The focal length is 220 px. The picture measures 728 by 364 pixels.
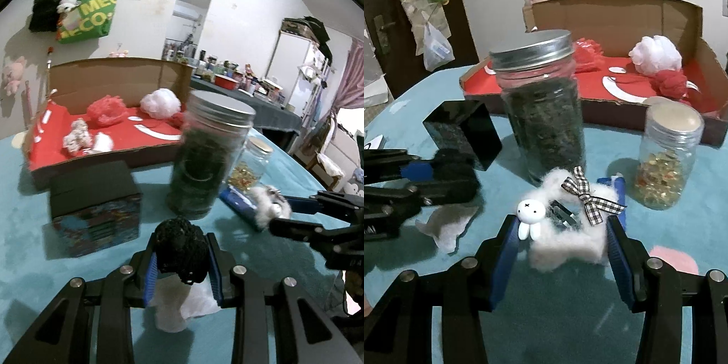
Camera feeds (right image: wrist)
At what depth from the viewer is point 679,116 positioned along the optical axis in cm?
11.6

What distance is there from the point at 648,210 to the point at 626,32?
0.37 meters

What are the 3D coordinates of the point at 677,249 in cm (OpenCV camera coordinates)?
(9.6, 5.2, 13.5)

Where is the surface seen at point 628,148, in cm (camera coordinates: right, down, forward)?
(8.5, -3.4, 21.2)

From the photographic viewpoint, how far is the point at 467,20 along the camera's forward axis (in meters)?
1.27

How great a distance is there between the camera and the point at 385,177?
0.15 metres

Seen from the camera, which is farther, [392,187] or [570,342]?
[392,187]

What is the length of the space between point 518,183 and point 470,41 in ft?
5.61

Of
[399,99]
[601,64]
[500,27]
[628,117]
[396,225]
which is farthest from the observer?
[500,27]

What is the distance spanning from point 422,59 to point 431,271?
1452 mm

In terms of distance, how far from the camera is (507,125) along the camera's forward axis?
11.05 inches

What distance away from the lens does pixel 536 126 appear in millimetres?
144

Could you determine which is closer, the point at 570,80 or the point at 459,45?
the point at 570,80

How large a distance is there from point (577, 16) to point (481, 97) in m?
0.28

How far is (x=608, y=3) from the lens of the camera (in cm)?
30.2

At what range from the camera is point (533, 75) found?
0.12 m

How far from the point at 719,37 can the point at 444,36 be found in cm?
164.0

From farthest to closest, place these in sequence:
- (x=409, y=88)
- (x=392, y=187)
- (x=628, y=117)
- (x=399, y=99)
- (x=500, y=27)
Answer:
(x=500, y=27) → (x=409, y=88) → (x=399, y=99) → (x=392, y=187) → (x=628, y=117)

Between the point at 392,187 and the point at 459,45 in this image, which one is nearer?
the point at 392,187

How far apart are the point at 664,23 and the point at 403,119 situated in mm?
571

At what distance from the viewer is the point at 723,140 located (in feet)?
0.57

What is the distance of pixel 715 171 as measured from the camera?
0.17m

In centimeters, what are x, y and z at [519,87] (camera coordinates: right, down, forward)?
(-1.7, -5.7, 12.4)
